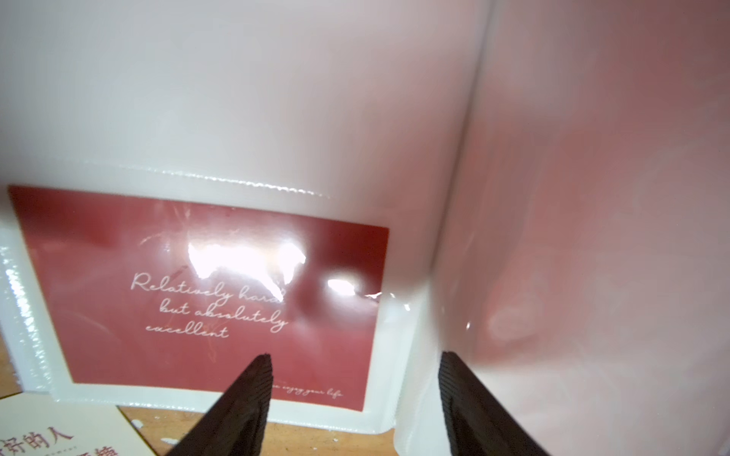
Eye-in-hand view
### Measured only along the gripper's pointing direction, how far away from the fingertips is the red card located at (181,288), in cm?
2.5 cm

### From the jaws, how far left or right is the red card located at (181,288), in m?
0.079 m left

